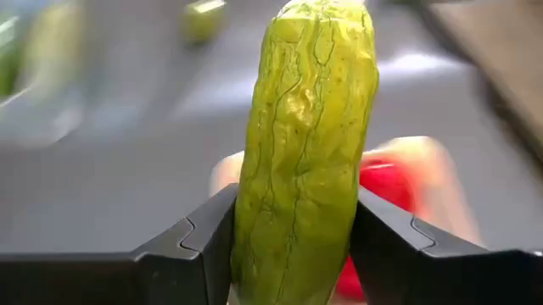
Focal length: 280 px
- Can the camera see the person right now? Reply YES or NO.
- NO
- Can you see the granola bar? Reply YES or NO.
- NO
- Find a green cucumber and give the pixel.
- 306,145
